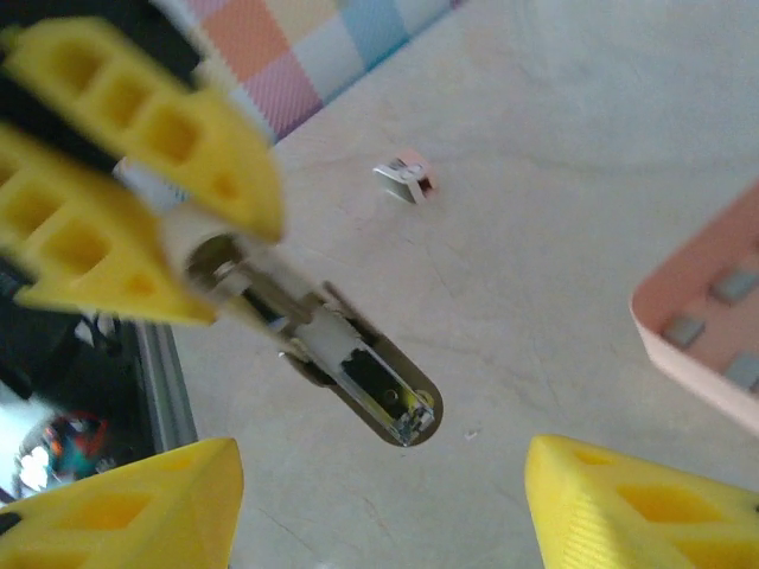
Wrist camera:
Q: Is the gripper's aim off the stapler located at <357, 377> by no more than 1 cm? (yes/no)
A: No.
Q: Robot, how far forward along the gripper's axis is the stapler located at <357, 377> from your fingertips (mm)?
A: 60
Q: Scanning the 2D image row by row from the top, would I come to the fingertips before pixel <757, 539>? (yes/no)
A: Yes.
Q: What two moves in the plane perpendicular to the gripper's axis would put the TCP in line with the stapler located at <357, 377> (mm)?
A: left: 7 / down: 25
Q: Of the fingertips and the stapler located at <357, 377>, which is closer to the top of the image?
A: The stapler located at <357, 377>.
